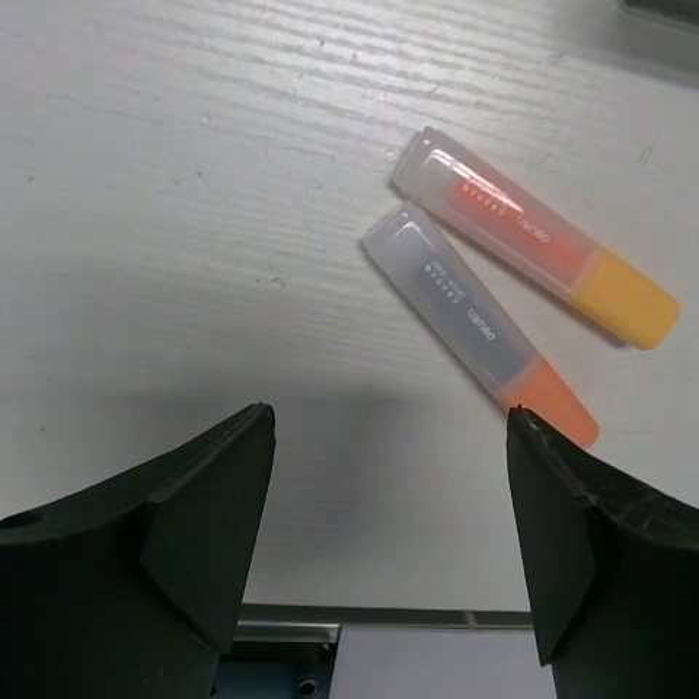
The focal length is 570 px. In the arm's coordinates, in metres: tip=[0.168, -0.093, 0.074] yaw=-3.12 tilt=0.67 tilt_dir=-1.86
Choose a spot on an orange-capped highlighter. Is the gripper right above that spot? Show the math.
Orange-capped highlighter: at (408, 246)
Going straight down, the gripper lands at: (353, 355)
Offset right in the image ≈ 0.018 m
Offset up in the image ≈ 0.040 m
Image right, in the arm's axes = (cos(yaw), sin(yaw)) = (cos(-3.12), sin(-3.12)) = (-1.000, -0.022)
Image up, in the arm's axes = (-sin(yaw), cos(yaw)) = (0.022, -1.000)
Move = offset right * image right + offset up * image up = 0.018 * (-1.000, -0.022) + 0.040 * (0.022, -1.000) = (-0.017, -0.040) m
Target = tip + move = (0.168, -0.093) + (-0.017, -0.040) = (0.151, -0.133) m
Distance to move = sqrt((-0.017)^2 + (-0.040)^2) = 0.043 m
Lined up (within 0.02 m)? 0.043 >= 0.02, so no
